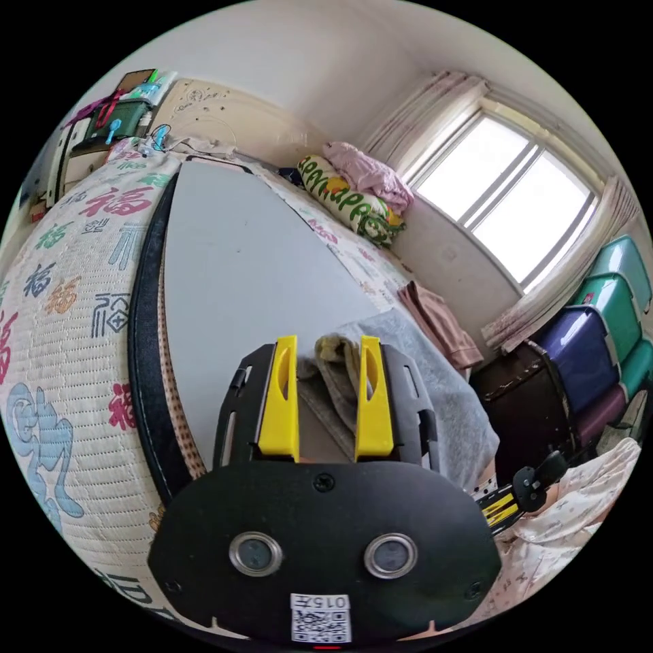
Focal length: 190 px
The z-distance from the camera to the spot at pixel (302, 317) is 456 mm.
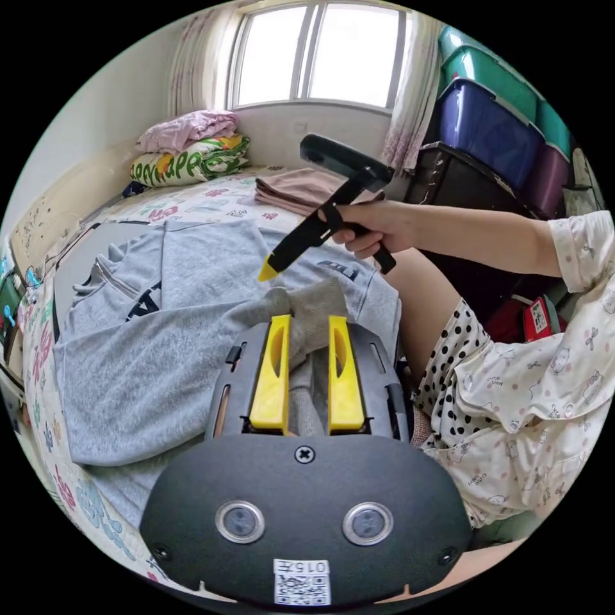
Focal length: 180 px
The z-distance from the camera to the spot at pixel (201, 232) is 587 mm.
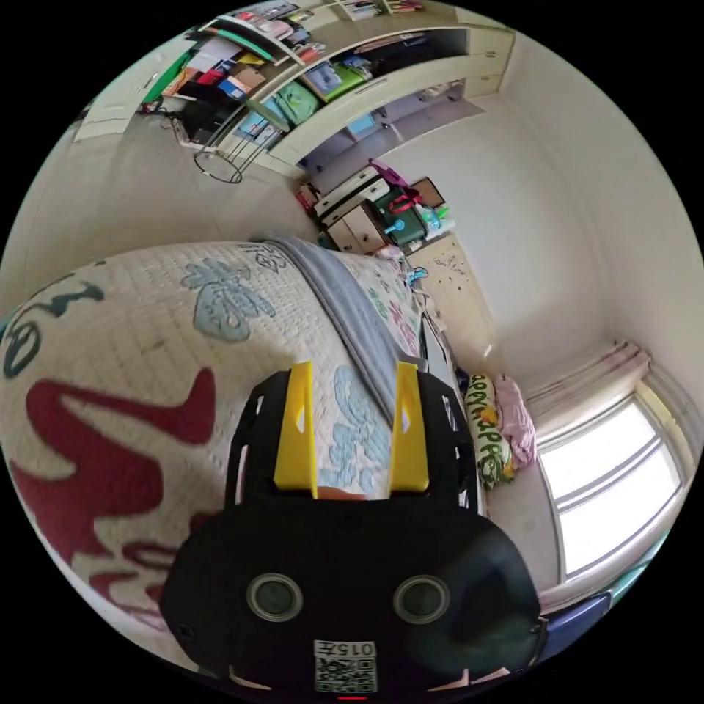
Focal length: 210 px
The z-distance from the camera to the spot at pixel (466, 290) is 2819 mm.
